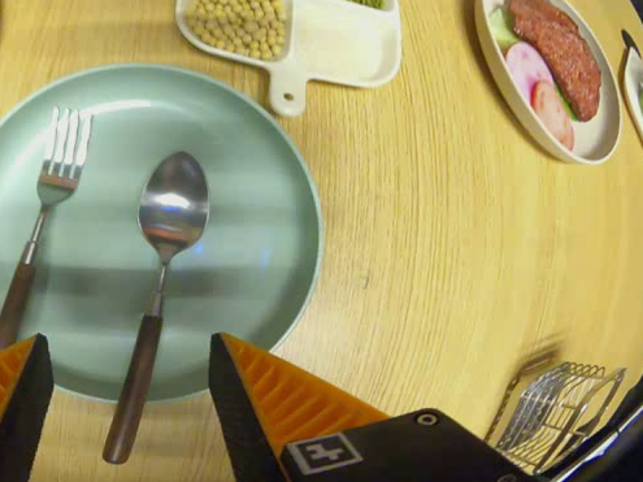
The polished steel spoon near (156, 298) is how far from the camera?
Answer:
~22.2 centimeters
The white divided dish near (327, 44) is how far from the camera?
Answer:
~26.3 centimeters
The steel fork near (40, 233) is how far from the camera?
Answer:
~19.9 centimeters
